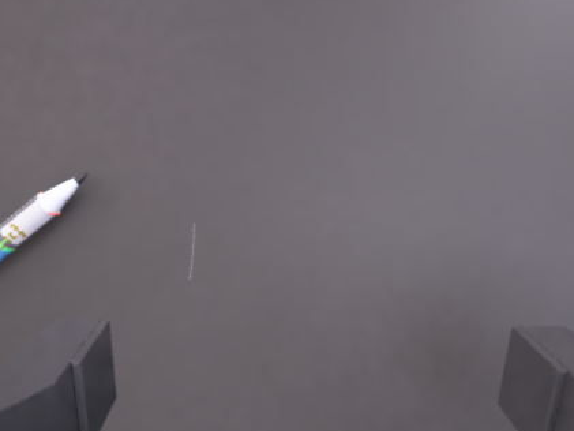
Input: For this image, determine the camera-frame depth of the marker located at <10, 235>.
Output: Approximately 26.1 cm.
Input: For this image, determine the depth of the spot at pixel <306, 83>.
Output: Approximately 23.1 cm.
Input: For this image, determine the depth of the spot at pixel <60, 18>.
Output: Approximately 30.0 cm.
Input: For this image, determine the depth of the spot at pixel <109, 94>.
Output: Approximately 27.3 cm.
